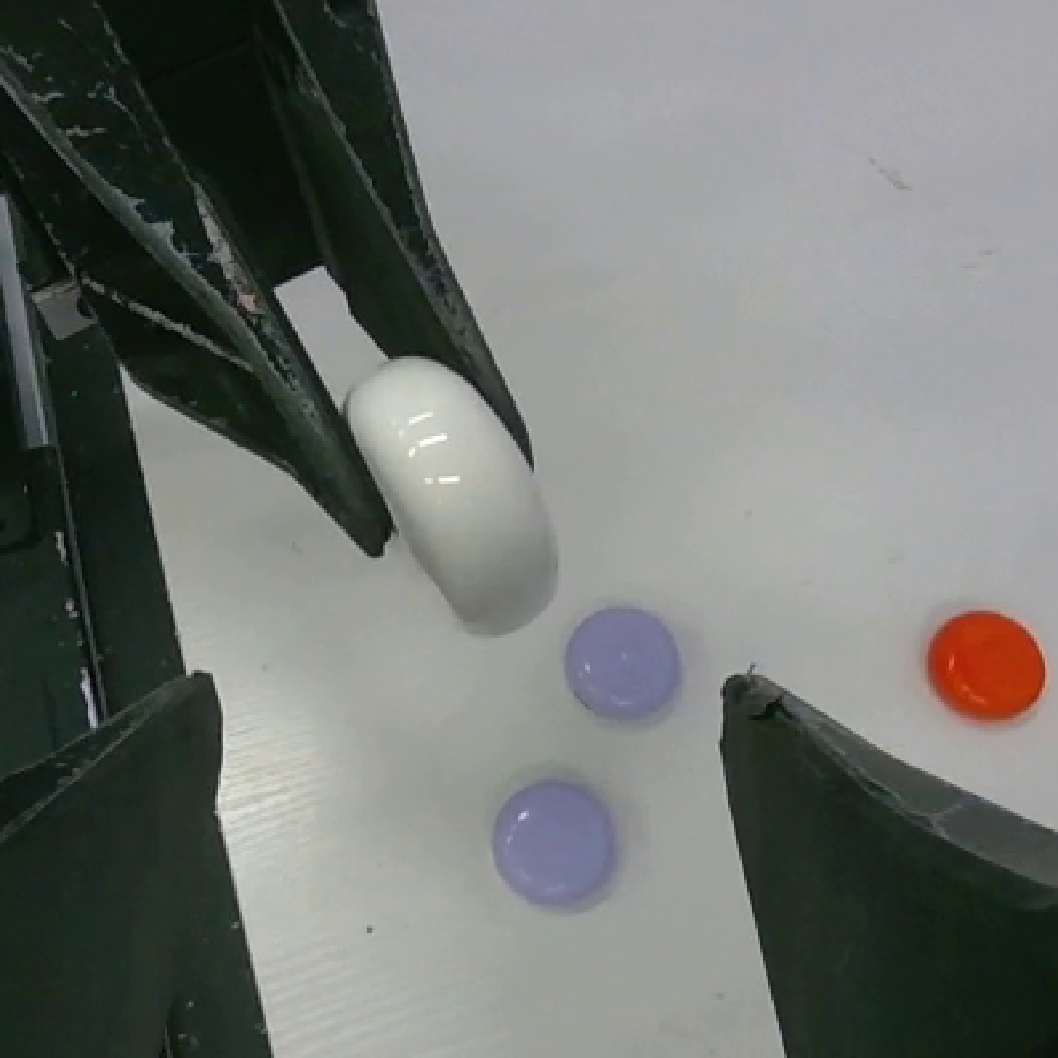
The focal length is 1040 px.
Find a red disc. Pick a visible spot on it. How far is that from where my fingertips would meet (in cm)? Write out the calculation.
Where the fingertips would meet: pixel (470, 695), depth ≈ 14.9 cm
Red disc: pixel (982, 655), depth ≈ 44.9 cm
Forward = object depth − fingertip depth = 44.9 − 14.9 = 30.0 cm
Right of the fingertips ≈ 21.8 cm
Down from the fingertips ≈ 1.7 cm
Total distance = √(forward² + right² + down²) = √(30.0² + 21.8² + 1.7²) = 37.1 cm
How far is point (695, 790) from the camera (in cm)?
43.8
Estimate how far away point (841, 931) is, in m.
0.101
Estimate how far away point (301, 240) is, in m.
0.210
